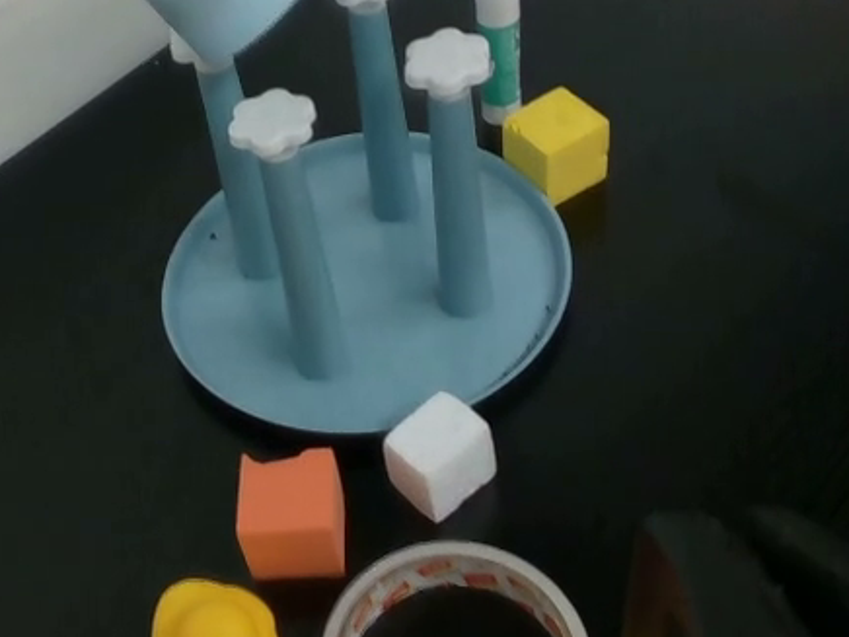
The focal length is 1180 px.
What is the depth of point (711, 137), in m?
0.603
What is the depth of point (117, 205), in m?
0.629
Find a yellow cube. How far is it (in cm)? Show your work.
Position in the image: (553, 137)
Edge pixels: (522, 108), (602, 180)
Apparent size = sqrt((602 - 522)^2 + (180 - 108)^2) = 108 px
Physical size ≈ 5.3 cm
Depth = focal length * physical size / apparent size = 1180 * 5.3 / 108 = 57.9 cm
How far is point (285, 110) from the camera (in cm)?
43.1
